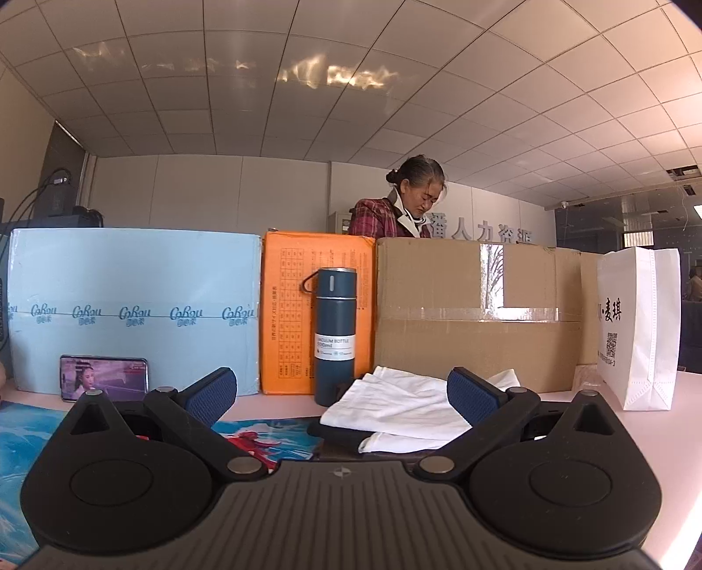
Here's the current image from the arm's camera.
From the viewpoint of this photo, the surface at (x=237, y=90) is 2.50 metres away.
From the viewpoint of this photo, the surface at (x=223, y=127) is 3.22 metres away.
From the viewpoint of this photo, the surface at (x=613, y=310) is 0.44 metres away.
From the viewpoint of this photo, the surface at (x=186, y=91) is 2.38 metres away.
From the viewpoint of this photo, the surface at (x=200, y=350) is 0.51 metres away.
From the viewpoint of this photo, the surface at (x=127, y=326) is 0.45 metres away.
